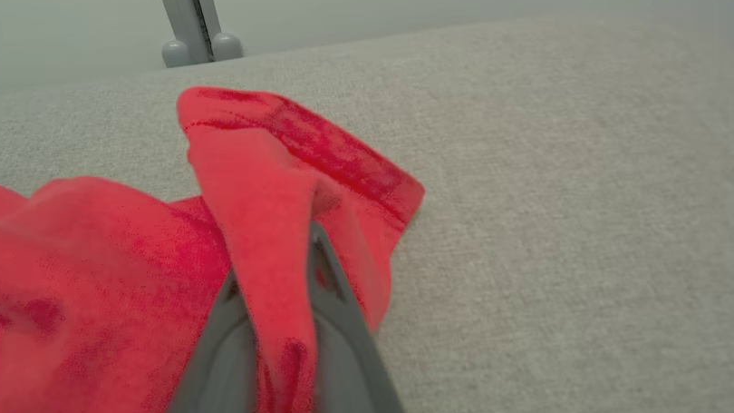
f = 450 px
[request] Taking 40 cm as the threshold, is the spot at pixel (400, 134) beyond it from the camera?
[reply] No
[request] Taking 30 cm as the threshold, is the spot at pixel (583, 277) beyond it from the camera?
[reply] No
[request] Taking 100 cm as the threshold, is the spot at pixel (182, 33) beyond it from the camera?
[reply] No
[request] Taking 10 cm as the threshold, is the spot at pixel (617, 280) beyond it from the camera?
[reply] Yes
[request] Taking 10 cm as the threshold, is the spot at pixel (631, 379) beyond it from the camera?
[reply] Yes
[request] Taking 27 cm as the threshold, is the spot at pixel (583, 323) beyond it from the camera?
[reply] No
